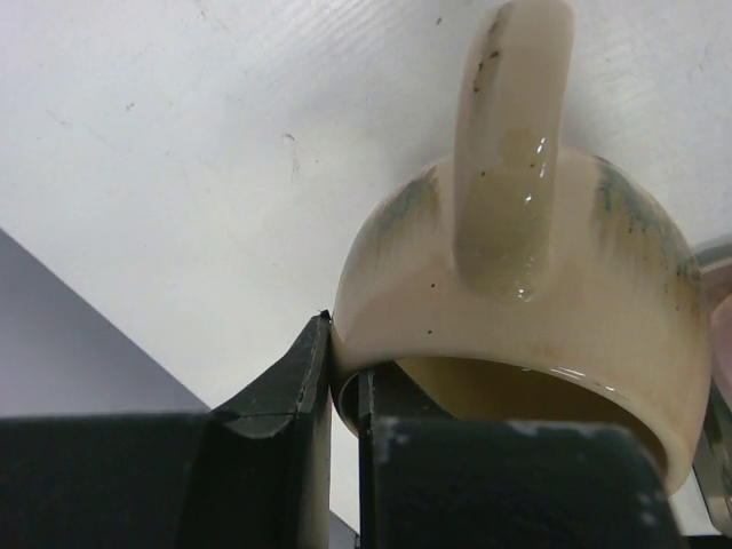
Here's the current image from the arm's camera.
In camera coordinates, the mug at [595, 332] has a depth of 85 millimetres.
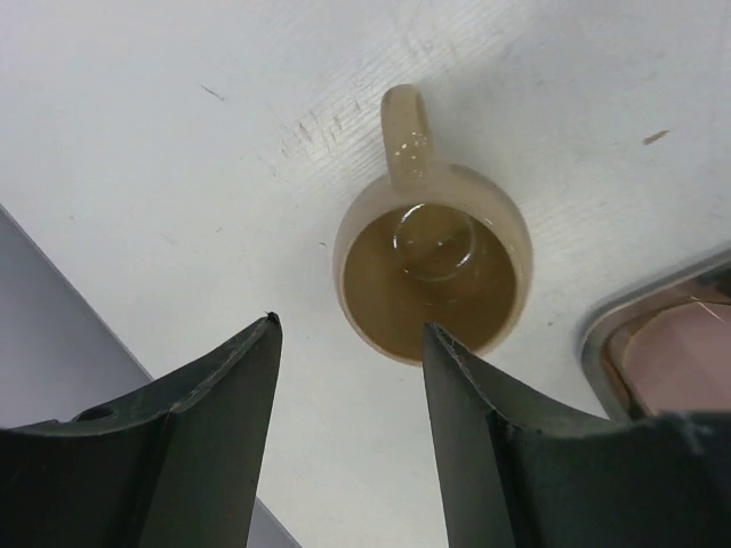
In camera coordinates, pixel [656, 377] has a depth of 282 millimetres.
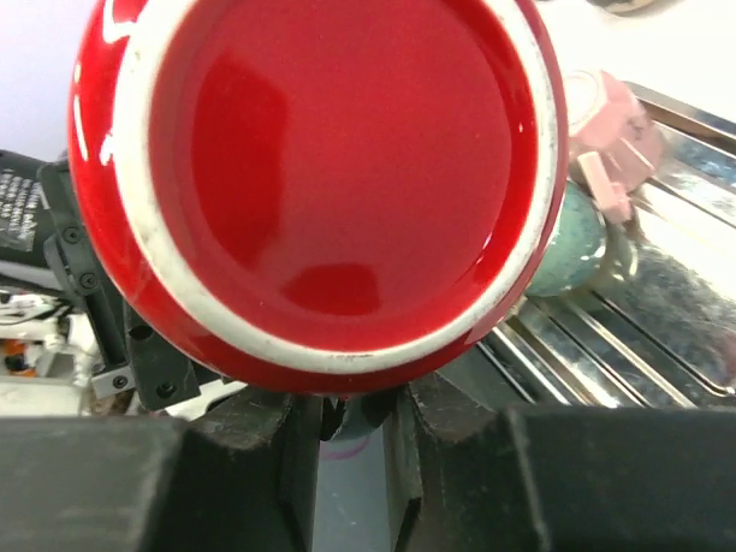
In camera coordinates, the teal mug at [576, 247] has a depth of 382 millimetres.
